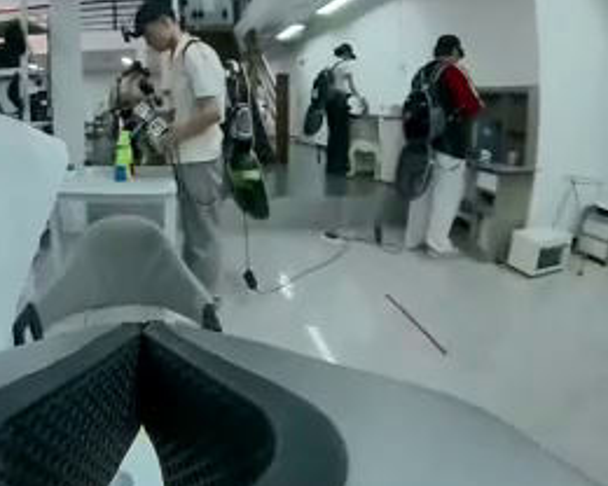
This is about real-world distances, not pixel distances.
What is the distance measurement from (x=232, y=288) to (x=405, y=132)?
172.2 cm

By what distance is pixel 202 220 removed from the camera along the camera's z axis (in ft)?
5.585

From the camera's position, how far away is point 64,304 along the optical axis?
0.869 m

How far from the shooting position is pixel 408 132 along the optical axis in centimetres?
274.1

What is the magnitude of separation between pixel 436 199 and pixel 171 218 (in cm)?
205.6

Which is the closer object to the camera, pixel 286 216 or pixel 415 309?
pixel 415 309

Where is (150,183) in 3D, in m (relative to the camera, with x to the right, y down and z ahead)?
(-0.703, -0.264, 1.553)

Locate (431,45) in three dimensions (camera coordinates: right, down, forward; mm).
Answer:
(1435, -1894, 3476)

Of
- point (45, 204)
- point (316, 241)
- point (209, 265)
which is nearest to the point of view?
point (45, 204)

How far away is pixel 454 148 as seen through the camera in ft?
8.668

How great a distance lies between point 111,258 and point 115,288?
3.90 inches

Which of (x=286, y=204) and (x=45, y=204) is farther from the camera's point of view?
(x=286, y=204)

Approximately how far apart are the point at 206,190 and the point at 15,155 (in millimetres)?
1442

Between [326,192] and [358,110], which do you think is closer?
[326,192]

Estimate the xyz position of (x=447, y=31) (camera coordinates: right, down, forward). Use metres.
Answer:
(1.535, -1.902, 3.230)

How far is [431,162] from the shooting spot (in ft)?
8.675

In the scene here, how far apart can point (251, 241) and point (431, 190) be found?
1.458 m

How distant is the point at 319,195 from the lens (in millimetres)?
3418

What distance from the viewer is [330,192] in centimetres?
354.8

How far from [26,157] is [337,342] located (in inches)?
72.94

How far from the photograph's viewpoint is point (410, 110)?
105.87 inches

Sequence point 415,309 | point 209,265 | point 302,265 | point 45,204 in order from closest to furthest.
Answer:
1. point 45,204
2. point 209,265
3. point 415,309
4. point 302,265

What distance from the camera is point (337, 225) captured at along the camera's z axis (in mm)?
3409
